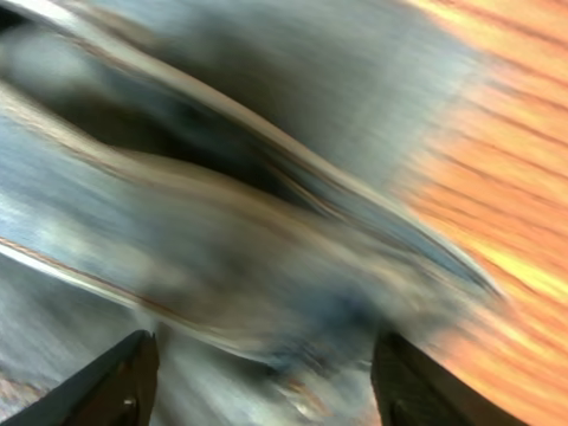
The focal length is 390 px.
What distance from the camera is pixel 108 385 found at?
2.61 inches

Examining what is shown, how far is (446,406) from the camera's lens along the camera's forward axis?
0.061 metres

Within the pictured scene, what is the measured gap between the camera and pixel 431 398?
66mm

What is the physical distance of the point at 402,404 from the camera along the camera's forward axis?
0.257 feet

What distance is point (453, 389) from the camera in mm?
65

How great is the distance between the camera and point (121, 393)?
0.072m
